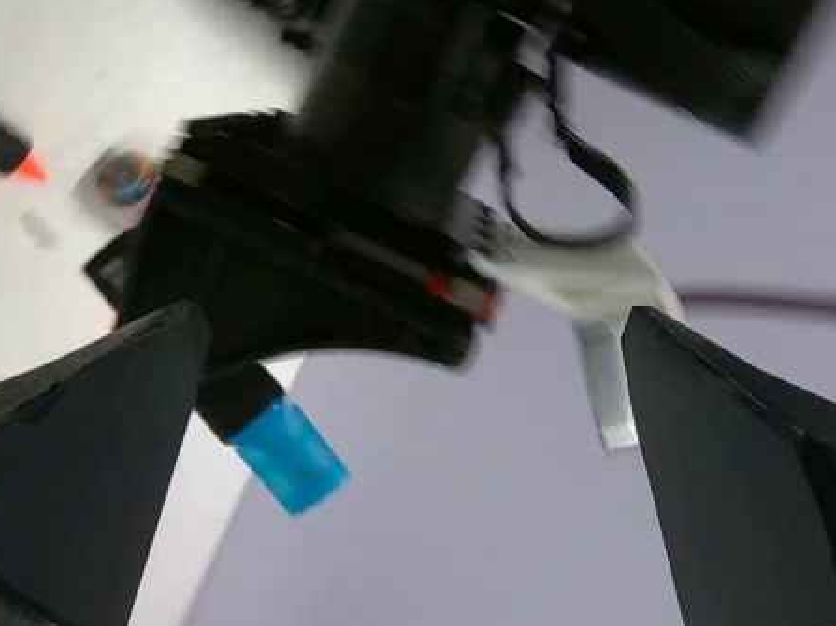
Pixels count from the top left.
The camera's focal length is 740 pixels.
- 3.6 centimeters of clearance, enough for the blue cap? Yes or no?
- Yes
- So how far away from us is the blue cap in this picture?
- The blue cap sits about 23.7 centimeters away.
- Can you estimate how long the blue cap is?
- About 3.5 centimeters, I think.
